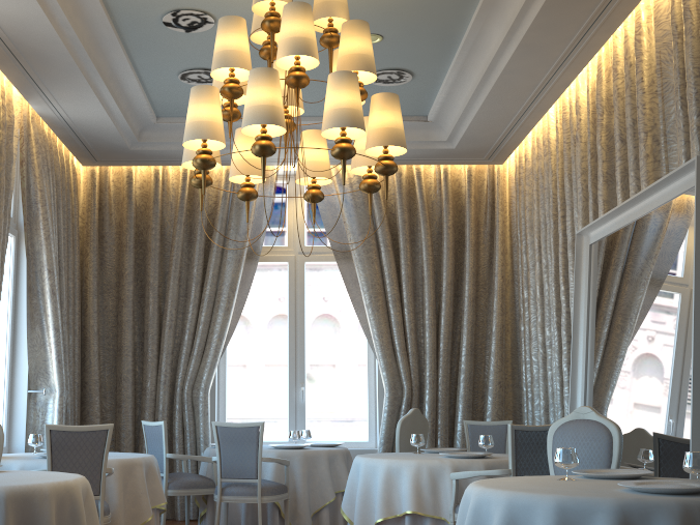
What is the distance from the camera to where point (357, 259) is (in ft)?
34.8

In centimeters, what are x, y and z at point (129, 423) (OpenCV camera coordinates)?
(-246, 180, 1011)

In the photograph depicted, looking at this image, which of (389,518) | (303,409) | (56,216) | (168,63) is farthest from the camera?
(303,409)

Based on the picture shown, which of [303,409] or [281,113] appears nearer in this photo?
[281,113]

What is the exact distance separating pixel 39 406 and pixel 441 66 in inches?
205

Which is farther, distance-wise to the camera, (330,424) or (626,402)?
(330,424)

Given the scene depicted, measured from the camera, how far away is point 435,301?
10610 millimetres

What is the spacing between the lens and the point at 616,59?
7459mm

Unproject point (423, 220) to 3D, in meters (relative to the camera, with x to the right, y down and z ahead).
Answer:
(0.84, -0.49, 10.77)

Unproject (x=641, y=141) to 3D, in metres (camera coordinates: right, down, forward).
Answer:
(2.11, -0.88, 6.85)

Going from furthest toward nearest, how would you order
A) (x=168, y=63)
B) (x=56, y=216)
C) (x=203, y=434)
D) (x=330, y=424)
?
(x=330, y=424)
(x=203, y=434)
(x=56, y=216)
(x=168, y=63)

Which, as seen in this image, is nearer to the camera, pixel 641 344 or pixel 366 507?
pixel 641 344

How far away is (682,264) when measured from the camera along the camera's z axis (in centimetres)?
563

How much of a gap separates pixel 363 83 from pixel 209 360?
204 inches

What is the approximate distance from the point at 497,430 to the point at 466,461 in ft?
7.29

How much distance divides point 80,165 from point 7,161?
2.86 meters

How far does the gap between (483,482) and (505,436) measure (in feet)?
14.4

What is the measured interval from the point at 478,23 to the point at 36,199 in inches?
178

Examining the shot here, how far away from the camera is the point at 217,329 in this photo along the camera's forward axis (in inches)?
405

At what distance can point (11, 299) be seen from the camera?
9.12 m

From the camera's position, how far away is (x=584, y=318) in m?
7.40

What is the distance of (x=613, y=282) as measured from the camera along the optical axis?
22.4 feet

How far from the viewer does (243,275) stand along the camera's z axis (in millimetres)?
10716
